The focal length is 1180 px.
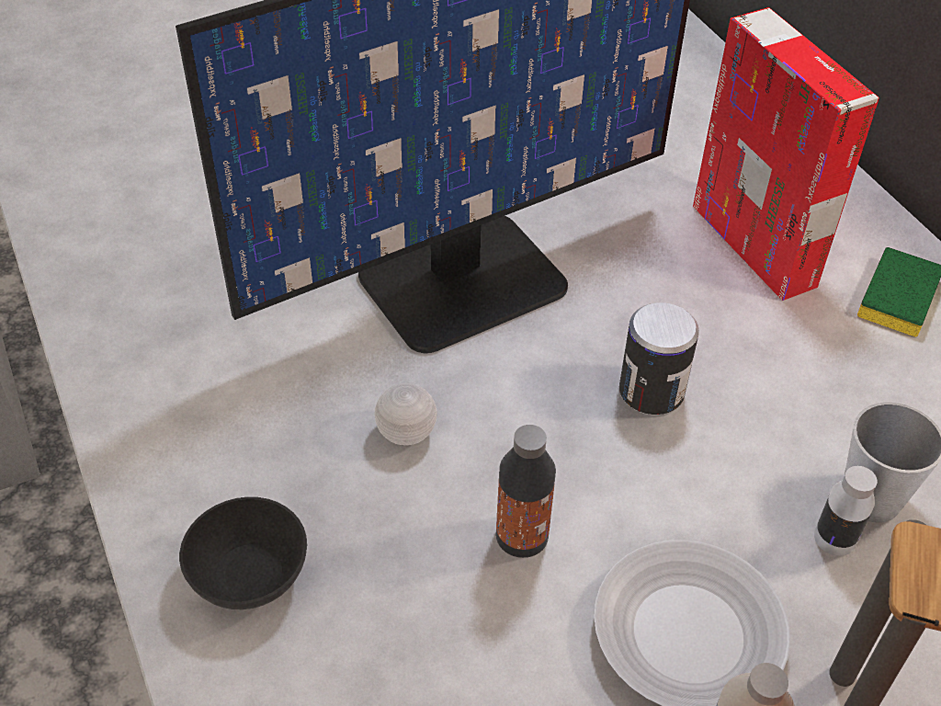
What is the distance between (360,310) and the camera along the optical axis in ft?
4.627

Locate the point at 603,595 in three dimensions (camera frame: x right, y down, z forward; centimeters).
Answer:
(12.7, 23.2, 112.6)

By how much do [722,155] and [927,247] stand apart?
29.9cm

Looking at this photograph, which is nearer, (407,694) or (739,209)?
(407,694)

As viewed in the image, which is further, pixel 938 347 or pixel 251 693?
pixel 938 347

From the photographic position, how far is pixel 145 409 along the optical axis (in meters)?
1.302

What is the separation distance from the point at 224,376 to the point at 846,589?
705 mm

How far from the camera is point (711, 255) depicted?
1.485 meters

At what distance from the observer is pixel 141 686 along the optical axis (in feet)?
5.959

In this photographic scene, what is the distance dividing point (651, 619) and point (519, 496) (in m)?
0.178

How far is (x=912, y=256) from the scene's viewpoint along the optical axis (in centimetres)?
145.0

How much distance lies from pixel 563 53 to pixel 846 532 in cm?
58.0

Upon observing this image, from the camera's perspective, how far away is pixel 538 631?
44.25 inches

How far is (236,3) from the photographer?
1867 mm

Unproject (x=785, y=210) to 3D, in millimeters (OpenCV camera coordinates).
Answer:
(366, -165, 1365)

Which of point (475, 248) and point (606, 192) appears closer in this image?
point (475, 248)

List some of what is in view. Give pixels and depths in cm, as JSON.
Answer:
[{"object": "ball", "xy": [405, 414], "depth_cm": 122.6}, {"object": "cup", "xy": [897, 448], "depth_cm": 121.6}]

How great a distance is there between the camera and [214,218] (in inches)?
46.03
